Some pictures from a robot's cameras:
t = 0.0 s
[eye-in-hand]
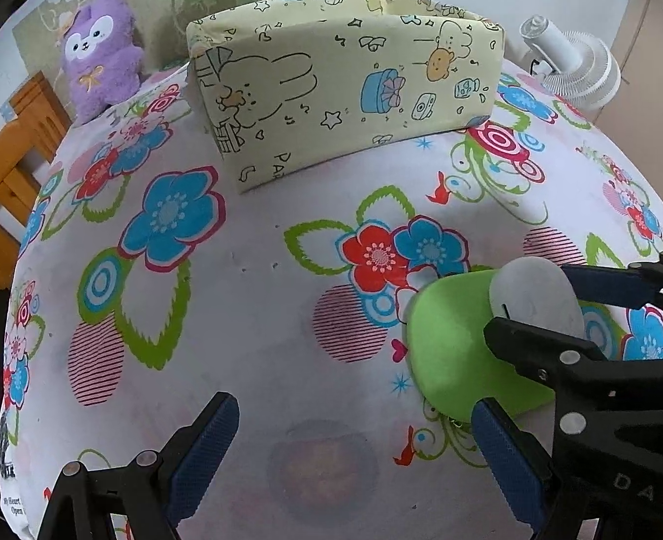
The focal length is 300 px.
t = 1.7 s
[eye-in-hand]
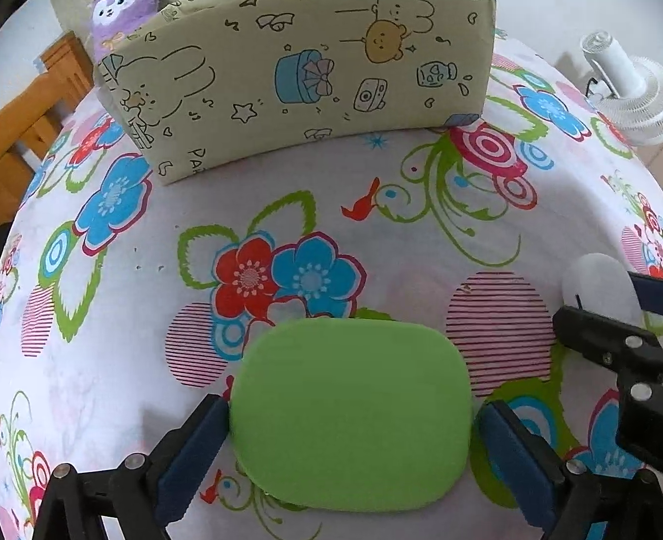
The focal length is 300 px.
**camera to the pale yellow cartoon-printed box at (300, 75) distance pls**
12.8 centimetres

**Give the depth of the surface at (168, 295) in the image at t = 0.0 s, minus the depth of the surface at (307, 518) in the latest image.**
6.7 centimetres

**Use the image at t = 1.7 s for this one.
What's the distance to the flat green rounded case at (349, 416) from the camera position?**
9.8 centimetres

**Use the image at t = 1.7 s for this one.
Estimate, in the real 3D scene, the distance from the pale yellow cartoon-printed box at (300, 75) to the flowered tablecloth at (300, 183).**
6.0 centimetres

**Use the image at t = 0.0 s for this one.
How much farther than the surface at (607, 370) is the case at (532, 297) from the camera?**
5.8 centimetres

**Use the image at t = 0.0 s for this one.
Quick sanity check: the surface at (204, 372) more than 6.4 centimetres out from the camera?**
yep

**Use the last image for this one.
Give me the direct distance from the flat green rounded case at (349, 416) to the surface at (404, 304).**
5.2 centimetres

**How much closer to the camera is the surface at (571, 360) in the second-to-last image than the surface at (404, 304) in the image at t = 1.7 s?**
5.8 centimetres

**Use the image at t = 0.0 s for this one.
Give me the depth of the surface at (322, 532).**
9.3 centimetres

